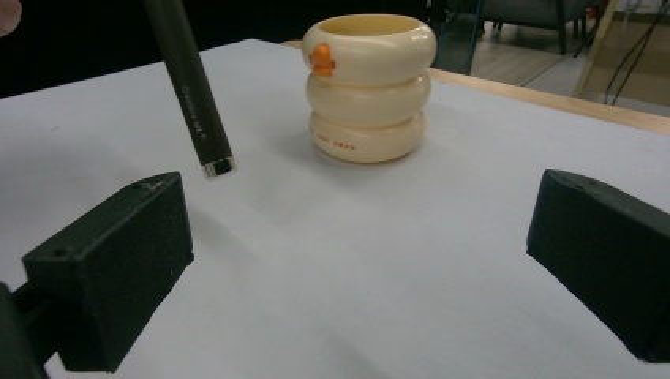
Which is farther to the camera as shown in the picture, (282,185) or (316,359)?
(282,185)

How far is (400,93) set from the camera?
0.823 ft

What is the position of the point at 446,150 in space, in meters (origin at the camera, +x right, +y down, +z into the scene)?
(0.097, -0.033, 0.298)

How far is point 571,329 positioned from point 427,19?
1561 mm

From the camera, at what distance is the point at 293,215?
0.238m

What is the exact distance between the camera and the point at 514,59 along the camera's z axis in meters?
2.778

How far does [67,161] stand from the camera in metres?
0.308

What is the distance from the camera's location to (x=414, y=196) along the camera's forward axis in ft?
0.817

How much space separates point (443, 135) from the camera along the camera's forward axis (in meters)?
0.323

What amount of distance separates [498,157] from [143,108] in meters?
0.385

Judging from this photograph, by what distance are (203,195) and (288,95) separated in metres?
0.198

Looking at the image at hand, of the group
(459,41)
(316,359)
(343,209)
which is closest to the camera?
(316,359)

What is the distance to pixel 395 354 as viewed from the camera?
0.513 ft

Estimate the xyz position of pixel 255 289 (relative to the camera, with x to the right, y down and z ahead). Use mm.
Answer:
(-44, 56, 189)

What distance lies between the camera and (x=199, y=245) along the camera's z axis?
218 mm

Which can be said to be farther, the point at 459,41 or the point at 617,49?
the point at 459,41

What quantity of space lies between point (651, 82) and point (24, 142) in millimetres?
1634

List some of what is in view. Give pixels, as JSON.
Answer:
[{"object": "long handle", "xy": [190, 87]}]
